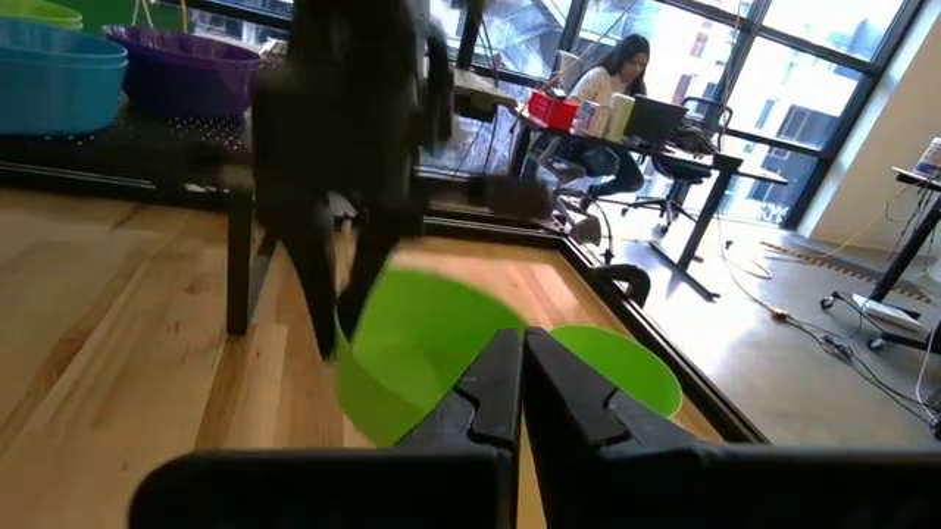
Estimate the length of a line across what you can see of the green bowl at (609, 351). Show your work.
Physical size ≈ 10.6 cm
Edges: (577, 326), (681, 405)
Size in the image = √((681 - 577)² + (405 - 326)²) = 131 px
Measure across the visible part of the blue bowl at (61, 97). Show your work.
Physical size ≈ 4.2 cm
Edges: (63, 63), (63, 134)
Size in the image = 134 - 63 = 71 px
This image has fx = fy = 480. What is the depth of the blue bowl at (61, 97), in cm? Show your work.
Distance = focal length × physical size / size in the image = 480 × 4.2 / 71 = 28.4 cm
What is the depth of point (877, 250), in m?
4.70
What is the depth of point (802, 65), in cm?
397.4
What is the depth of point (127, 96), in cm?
39.1
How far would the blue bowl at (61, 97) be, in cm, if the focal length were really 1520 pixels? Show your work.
Distance = focal length × physical size / size in the image = 1520 × 4.2 / 71 = 89.9 cm
